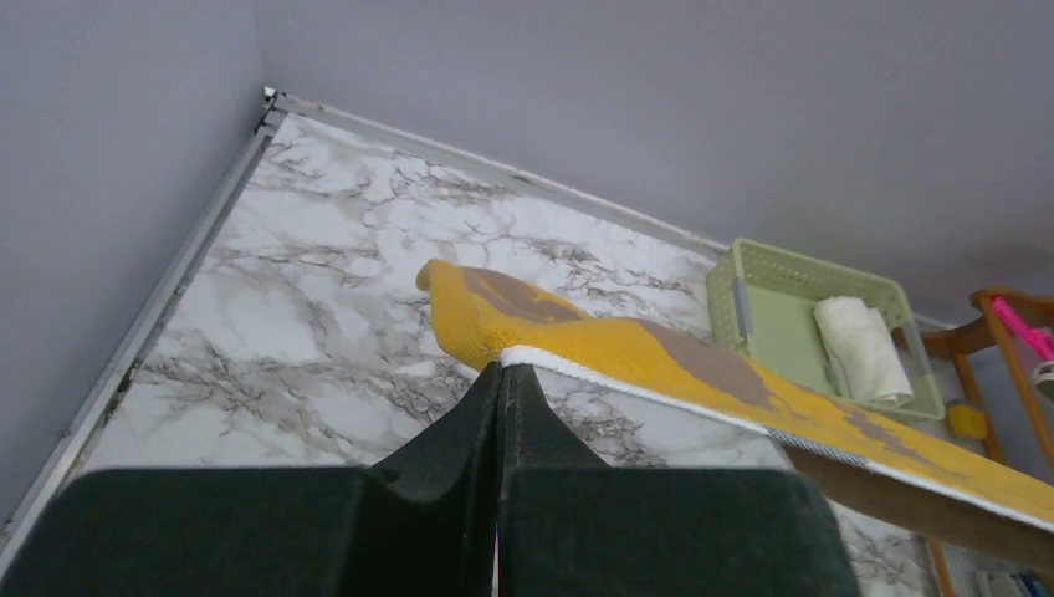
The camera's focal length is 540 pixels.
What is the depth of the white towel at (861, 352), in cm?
75.6
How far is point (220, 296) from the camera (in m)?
0.542
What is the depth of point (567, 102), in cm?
64.3
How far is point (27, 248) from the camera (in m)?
0.371
